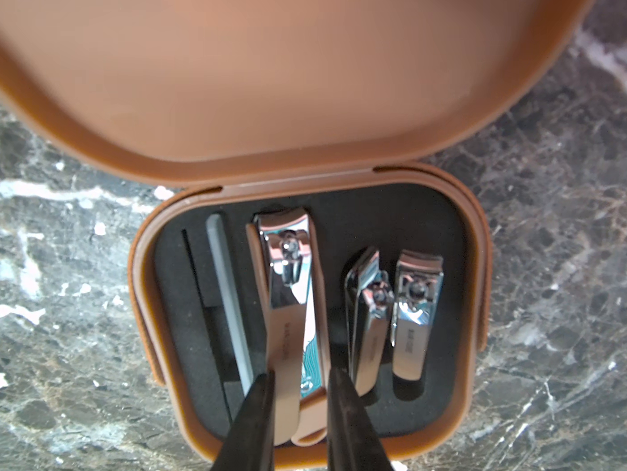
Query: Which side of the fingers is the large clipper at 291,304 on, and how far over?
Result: It comes to 0.3 cm to the left.
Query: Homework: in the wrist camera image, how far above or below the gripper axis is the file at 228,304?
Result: Go 2.2 cm up.
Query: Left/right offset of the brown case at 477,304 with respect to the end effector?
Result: For the brown case at 477,304: 5.6 cm to the right.
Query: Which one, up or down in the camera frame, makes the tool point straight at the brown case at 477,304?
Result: Up, in its own frame.
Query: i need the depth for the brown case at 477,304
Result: About 9.6 cm from the camera.
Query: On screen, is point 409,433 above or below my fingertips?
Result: Point 409,433 appears below the fingertips in the image.
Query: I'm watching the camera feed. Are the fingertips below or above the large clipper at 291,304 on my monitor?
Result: The fingertips appear below the large clipper at 291,304 in the image.
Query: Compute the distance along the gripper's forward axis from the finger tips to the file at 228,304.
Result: 1.1 cm ahead.
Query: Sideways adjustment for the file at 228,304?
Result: Around 2.3 cm to the left.
